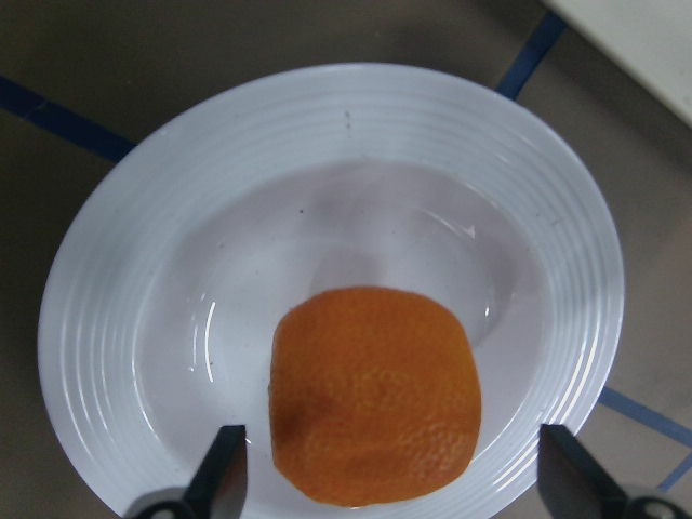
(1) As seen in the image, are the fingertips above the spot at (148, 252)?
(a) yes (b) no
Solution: (b) no
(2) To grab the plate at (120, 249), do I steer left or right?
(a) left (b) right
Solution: (a) left
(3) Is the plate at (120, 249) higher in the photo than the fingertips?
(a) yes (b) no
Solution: (a) yes
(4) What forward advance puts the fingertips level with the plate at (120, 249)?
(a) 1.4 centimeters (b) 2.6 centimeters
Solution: (a) 1.4 centimeters
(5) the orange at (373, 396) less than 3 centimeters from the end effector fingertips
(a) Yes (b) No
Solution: (a) Yes
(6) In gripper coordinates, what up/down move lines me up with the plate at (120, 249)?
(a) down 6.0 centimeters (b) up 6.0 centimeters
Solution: (b) up 6.0 centimeters
